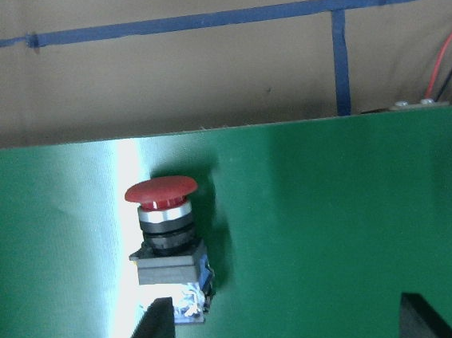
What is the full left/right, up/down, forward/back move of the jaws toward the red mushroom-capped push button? left 6 centimeters; up 4 centimeters; forward 4 centimeters
